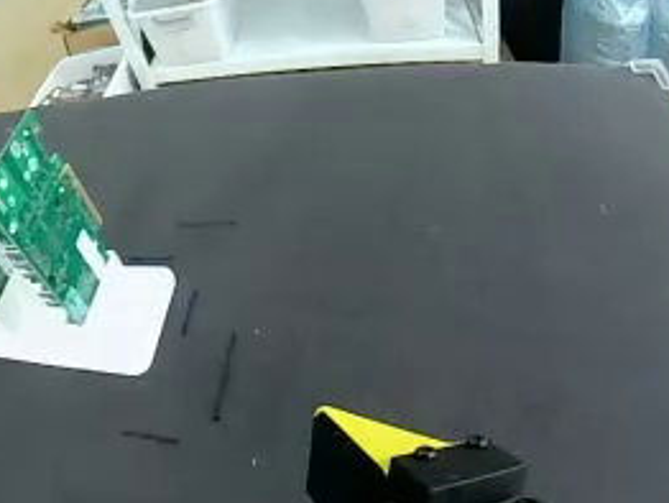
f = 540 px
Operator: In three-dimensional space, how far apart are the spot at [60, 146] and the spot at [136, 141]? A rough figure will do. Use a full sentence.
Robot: The vector from the spot at [60, 146] to the spot at [136, 141] has a length of 9 centimetres.
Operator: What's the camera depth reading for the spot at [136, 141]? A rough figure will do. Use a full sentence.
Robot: Seen from the camera, the spot at [136, 141] lies at a depth of 45 centimetres.
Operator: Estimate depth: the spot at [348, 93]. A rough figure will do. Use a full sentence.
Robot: In this image, the depth of the spot at [348, 93] is roughly 46 centimetres.
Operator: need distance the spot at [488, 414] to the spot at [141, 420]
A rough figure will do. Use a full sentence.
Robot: The spot at [141, 420] lies at a distance from the spot at [488, 414] of about 19 centimetres.
